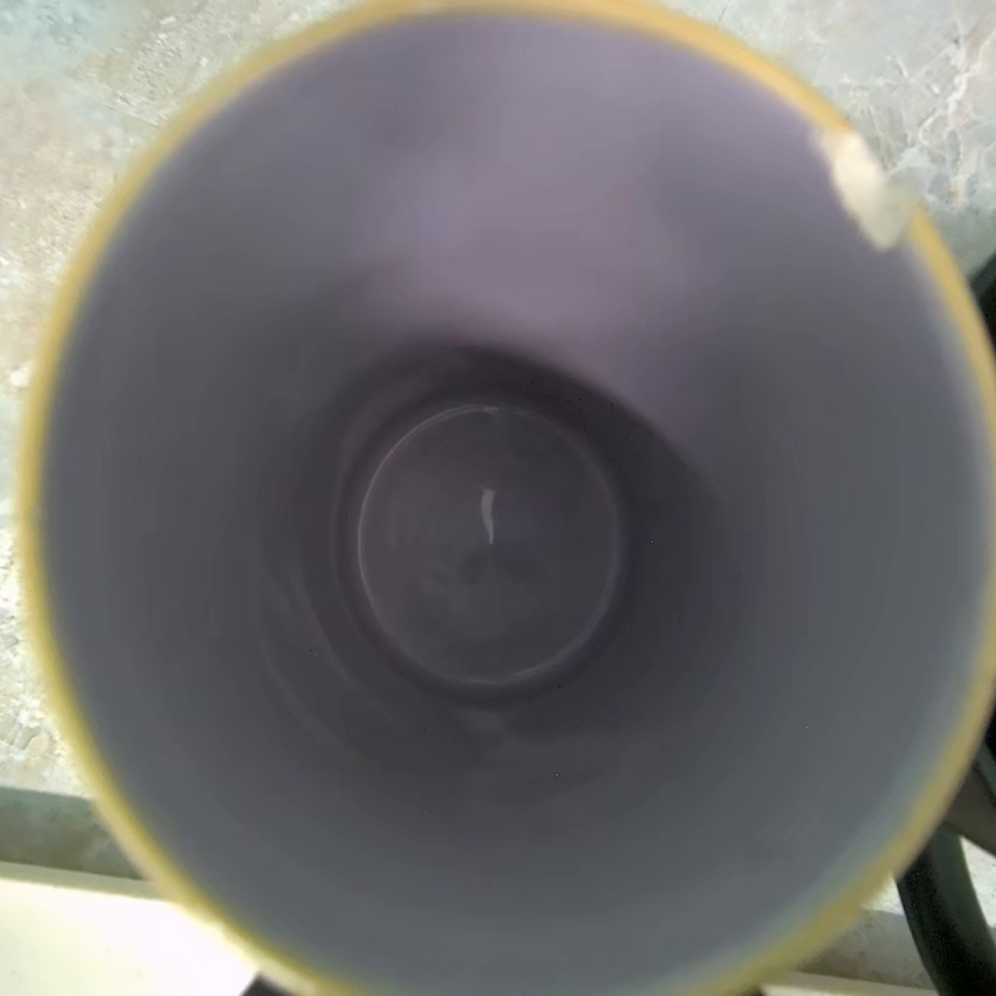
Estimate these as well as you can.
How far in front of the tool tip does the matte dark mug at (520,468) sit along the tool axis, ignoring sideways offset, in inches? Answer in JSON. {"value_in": 2.8}
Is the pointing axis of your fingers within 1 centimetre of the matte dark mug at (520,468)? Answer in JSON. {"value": false}
